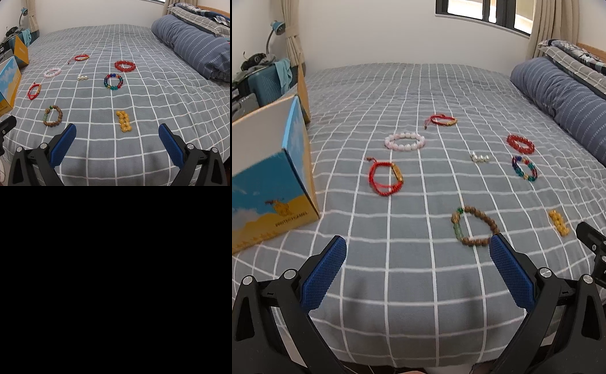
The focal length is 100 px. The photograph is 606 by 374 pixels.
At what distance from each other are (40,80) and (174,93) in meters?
0.450

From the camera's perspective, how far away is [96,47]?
56.2 centimetres

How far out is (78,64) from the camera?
38.6 cm

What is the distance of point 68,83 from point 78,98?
0.250 ft

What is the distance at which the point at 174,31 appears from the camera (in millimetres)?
517

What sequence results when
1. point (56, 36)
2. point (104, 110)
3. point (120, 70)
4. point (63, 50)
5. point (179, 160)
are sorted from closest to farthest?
point (179, 160) < point (104, 110) < point (120, 70) < point (63, 50) < point (56, 36)

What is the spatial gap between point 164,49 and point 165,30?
0.186 metres

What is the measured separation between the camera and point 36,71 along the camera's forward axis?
35.7 cm

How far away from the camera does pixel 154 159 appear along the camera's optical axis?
0.138 metres

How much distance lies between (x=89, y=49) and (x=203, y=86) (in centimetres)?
58.9

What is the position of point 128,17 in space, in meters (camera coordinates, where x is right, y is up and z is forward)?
(0.139, 0.883, 0.931)

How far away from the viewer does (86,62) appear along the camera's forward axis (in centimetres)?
39.5

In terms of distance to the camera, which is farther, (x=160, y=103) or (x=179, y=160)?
(x=160, y=103)

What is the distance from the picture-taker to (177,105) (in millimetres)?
229

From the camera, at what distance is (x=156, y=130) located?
18.3cm

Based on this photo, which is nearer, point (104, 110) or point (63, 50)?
point (104, 110)

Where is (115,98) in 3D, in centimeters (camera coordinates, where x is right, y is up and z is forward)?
(0.0, -1.4, 24.7)

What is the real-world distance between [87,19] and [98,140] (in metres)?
1.271

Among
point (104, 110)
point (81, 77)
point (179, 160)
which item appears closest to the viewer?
point (179, 160)

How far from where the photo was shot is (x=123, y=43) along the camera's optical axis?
61.8 cm

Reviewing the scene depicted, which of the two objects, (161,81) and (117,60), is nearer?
(161,81)

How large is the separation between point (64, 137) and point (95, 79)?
237mm

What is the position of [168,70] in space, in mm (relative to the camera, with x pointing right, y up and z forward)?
(203, 86, 341)
